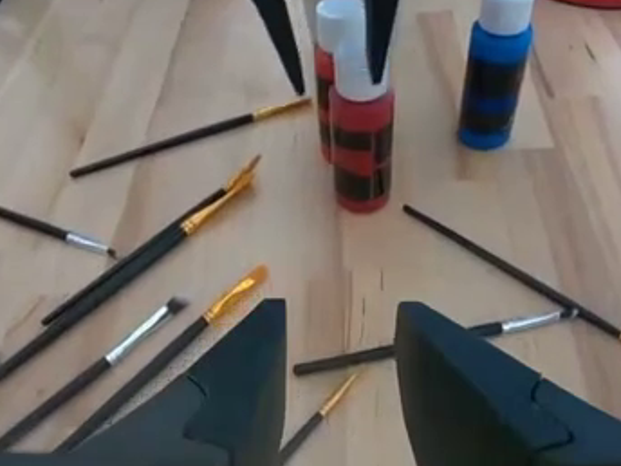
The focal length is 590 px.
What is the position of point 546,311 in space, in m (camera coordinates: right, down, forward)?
(0.119, 0.040, 0.296)

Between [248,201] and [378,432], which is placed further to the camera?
[248,201]

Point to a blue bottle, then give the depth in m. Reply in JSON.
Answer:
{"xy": [495, 65], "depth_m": 0.335}

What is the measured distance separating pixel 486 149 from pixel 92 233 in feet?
0.825

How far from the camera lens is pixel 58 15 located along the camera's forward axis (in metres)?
0.547

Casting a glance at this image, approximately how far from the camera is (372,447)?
0.841ft

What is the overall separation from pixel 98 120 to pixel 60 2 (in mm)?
205

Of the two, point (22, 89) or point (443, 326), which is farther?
point (22, 89)

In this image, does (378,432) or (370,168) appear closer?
(378,432)

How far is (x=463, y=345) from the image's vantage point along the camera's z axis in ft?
0.278

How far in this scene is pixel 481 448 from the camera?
0.231 ft

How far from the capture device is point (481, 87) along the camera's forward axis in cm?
34.9

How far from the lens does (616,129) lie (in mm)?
381

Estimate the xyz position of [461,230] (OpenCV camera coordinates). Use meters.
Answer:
(0.085, -0.001, 0.336)

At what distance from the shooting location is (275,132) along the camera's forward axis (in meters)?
0.406

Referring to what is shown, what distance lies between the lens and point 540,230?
33.1 cm

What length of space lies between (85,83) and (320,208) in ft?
0.787

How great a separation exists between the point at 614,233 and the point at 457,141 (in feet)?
0.364
